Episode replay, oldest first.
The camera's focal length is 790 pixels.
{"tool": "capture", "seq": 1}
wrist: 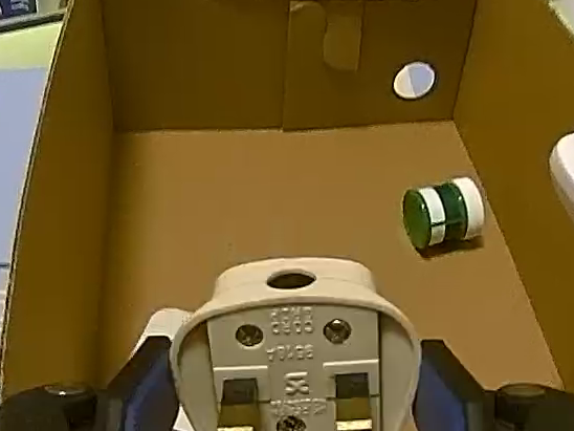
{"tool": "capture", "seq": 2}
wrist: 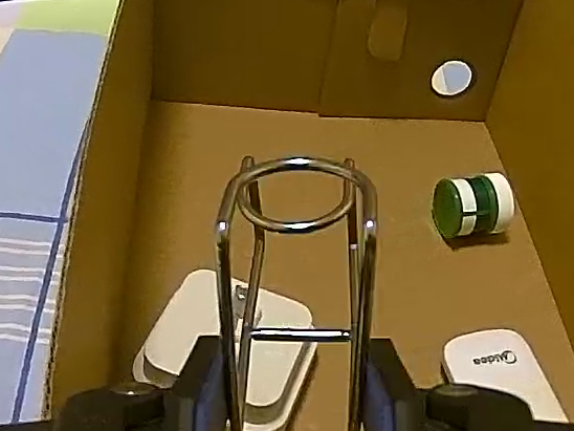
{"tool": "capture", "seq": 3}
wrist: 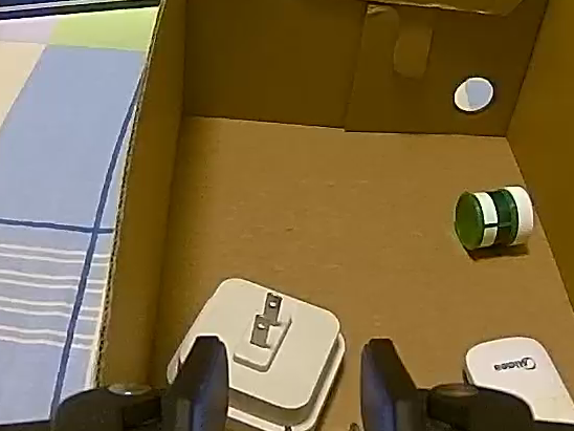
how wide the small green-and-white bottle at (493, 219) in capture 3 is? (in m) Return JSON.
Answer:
{"value_m": 0.043}
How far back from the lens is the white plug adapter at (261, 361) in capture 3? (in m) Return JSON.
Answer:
{"value_m": 0.299}
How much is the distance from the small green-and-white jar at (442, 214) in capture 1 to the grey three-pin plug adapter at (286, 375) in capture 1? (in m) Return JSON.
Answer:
{"value_m": 0.255}
